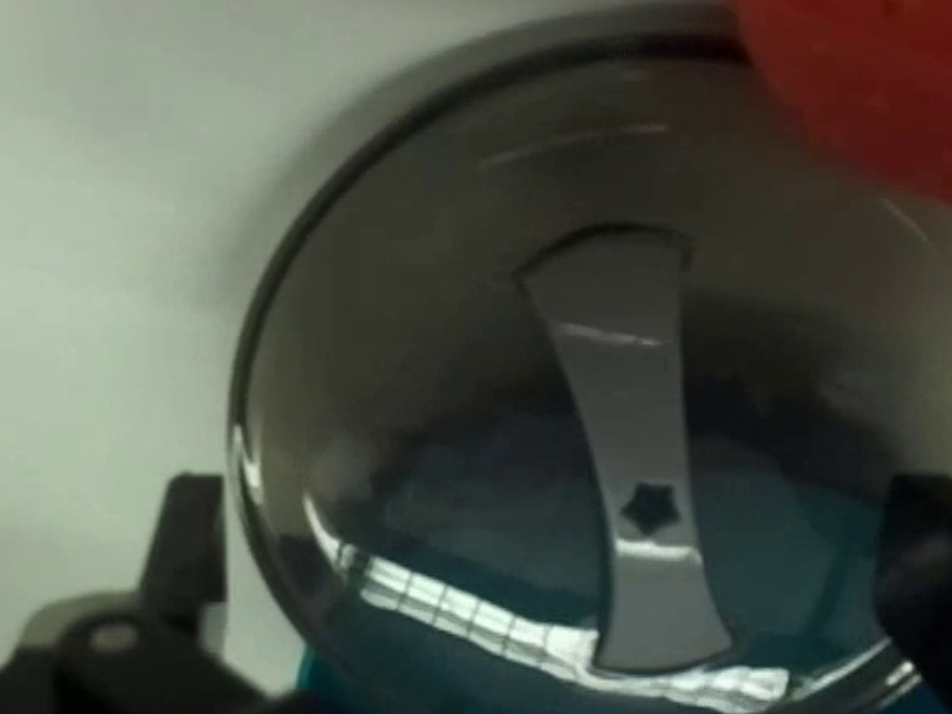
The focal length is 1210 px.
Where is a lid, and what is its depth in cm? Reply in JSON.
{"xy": [611, 352], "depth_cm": 15.3}
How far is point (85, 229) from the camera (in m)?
0.17
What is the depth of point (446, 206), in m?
0.15
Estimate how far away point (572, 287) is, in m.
0.15
